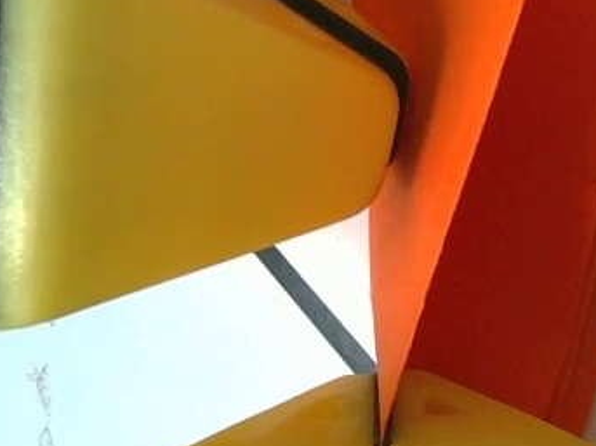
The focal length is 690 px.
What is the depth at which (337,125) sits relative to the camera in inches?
2.69

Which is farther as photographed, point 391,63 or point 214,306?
point 214,306

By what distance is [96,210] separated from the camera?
5.9 centimetres

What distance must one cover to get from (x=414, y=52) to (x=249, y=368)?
62 millimetres

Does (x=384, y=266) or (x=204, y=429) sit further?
(x=204, y=429)

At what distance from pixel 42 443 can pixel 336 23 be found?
0.392 ft

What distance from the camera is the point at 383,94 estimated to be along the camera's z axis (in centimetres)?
7.0

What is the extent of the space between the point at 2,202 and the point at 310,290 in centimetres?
6.2

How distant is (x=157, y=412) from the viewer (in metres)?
0.14

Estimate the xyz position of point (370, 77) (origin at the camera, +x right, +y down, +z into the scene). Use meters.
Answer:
(0.007, -0.015, 0.069)

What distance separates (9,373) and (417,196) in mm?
122

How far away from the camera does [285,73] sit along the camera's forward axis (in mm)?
63

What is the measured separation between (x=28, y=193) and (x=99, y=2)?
0.02 meters

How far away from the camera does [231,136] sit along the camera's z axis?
62mm

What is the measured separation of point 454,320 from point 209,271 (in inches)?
2.06

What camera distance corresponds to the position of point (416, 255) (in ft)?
0.26

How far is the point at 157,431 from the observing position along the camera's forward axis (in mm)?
135

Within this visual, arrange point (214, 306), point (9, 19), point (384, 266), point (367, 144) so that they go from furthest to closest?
point (214, 306)
point (384, 266)
point (367, 144)
point (9, 19)

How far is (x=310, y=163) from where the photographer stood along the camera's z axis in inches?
2.70

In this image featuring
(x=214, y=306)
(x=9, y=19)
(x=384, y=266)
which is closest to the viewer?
(x=9, y=19)

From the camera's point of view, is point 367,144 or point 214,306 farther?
point 214,306

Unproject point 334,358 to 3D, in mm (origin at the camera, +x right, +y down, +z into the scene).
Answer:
(6, 21, 109)

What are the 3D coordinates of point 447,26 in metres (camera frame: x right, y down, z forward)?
(0.017, -0.023, 0.076)
